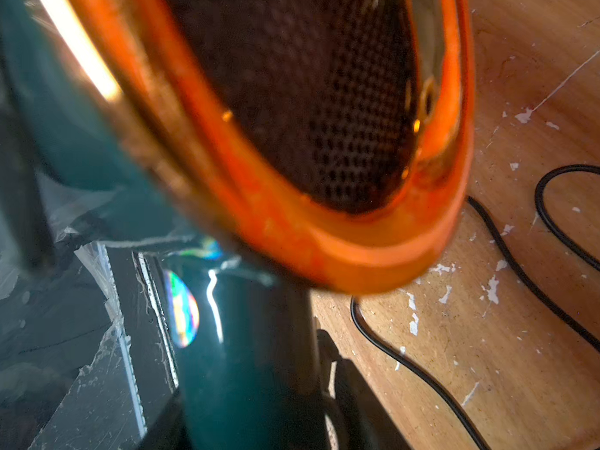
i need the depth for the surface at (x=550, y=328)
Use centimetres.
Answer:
Close to 23.5 centimetres.
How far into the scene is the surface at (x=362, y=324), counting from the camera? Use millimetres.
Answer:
About 271 millimetres from the camera.
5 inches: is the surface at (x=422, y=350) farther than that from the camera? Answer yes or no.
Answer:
yes
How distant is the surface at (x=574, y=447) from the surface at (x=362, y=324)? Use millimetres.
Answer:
Just about 148 millimetres.
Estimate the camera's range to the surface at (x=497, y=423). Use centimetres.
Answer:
Its depth is about 23.2 centimetres.
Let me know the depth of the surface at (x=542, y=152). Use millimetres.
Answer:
I'd say 260 millimetres.
